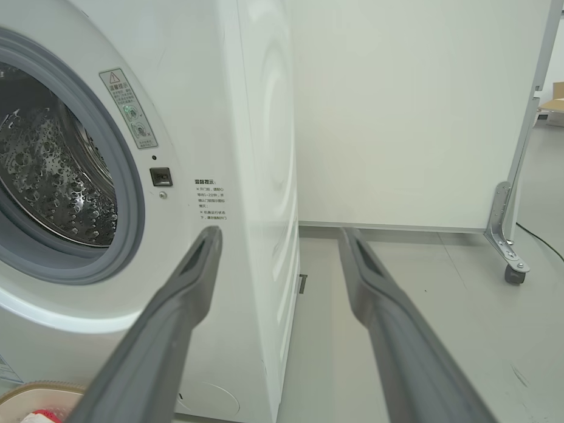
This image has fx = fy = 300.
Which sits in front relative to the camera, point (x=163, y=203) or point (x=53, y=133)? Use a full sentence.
Between point (x=53, y=133) and point (x=163, y=203), the nearer to the camera turns out to be point (x=163, y=203).
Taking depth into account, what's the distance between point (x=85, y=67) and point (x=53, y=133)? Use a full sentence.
Taking depth into account, point (x=85, y=67) and point (x=53, y=133) are 396 mm apart.
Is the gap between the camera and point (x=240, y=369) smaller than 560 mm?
yes
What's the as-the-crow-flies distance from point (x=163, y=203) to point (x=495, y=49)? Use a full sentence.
In the real scene, point (x=163, y=203) and point (x=495, y=49) are separated by 787 mm, point to point.
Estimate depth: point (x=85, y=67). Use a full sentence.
Looking through the camera, point (x=85, y=67) is about 262 mm away.
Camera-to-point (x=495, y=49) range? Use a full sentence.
The distance from the camera to point (x=495, y=49) is 671 mm.
